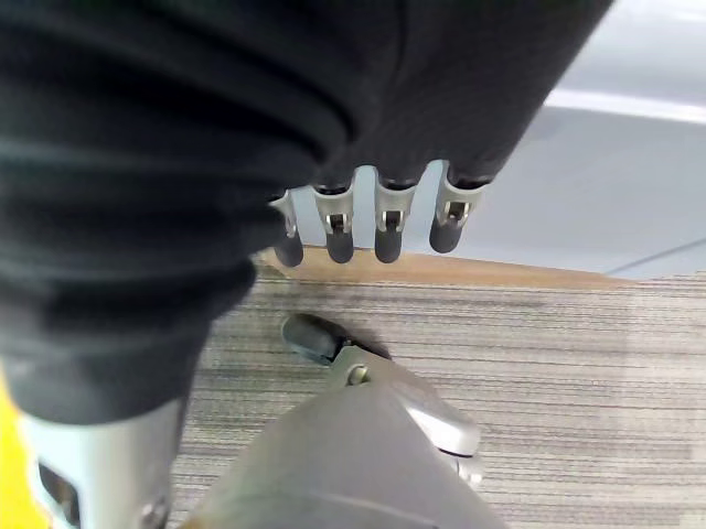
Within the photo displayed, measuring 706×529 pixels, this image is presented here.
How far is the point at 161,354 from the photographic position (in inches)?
2.49

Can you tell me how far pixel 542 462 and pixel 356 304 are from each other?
37.0 centimetres

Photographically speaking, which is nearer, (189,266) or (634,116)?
(189,266)

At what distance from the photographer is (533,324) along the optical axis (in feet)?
1.841

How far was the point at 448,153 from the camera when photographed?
0.098 metres

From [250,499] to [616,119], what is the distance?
17.2 cm

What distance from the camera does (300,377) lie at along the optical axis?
1.795 feet

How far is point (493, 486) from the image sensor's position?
533 millimetres

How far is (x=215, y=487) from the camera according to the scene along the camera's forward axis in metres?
0.123

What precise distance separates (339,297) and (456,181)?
0.438m

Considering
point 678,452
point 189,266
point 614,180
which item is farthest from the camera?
point 678,452

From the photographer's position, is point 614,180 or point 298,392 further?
point 298,392

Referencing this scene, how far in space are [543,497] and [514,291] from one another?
0.315 m

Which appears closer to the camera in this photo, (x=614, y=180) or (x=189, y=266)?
(x=189, y=266)

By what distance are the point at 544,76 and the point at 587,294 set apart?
0.623 metres

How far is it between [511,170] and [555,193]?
3.6 cm

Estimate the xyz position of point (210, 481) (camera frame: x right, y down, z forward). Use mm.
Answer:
(-194, 306, 536)

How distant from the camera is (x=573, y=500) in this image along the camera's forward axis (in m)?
0.526

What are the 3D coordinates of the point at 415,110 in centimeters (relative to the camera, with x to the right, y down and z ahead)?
(1.8, -3.9, 7.9)

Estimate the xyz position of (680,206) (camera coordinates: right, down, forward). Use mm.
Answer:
(179, -39, 180)

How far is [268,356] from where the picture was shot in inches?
21.72

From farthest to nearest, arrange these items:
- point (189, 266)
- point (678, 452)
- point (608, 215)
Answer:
1. point (678, 452)
2. point (608, 215)
3. point (189, 266)

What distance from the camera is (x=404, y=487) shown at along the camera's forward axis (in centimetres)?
13.0
